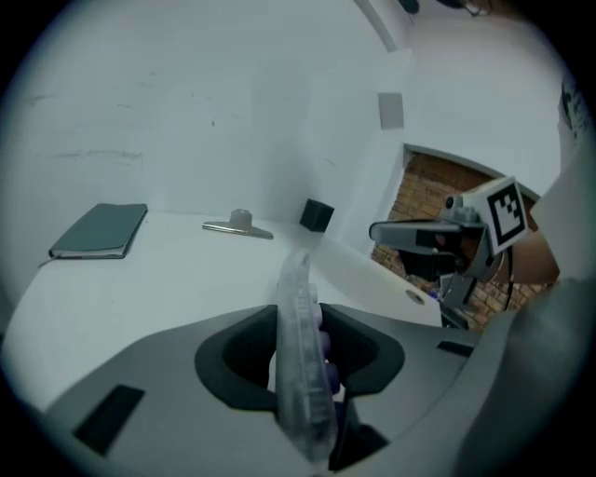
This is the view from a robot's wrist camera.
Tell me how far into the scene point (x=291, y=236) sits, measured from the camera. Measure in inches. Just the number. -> 18.8
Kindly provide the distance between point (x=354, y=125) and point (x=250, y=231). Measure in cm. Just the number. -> 73.7
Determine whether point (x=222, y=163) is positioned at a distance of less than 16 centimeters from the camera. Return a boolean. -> False
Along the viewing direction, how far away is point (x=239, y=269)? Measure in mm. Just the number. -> 238
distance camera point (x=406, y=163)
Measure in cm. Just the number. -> 81.2
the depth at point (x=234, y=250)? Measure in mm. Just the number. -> 286
